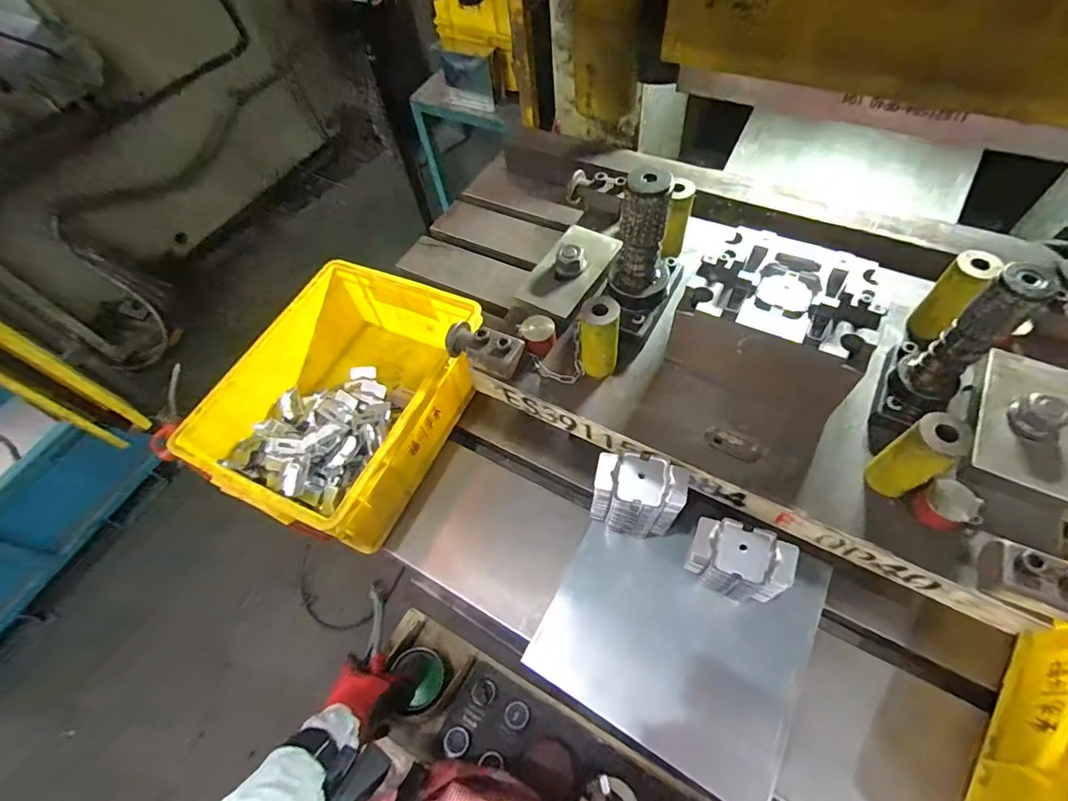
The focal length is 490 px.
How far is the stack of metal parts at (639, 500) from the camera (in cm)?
55.4
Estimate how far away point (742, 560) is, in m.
0.499
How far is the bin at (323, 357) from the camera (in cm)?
67.2
